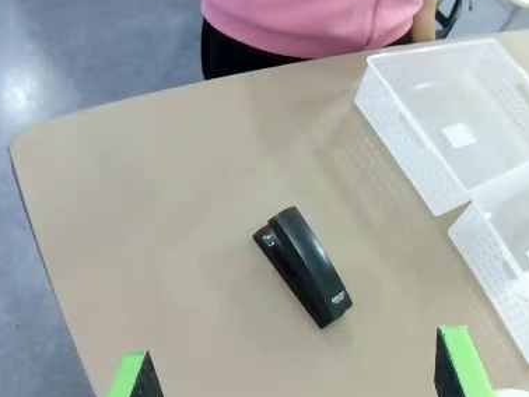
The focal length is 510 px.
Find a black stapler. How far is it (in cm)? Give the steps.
Position in the image: (286, 239)
Edges: (272, 219), (342, 314)
Size in the image = sqrt((342 - 272)**2 + (314 - 219)**2) = 118 px
Real size ~ 11.1 cm
Depth = focal length * real size / size in the image = 510 * 11.1 / 118 = 48.0 cm
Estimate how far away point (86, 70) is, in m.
1.743
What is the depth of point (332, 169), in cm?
59.4
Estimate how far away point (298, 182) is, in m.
0.571
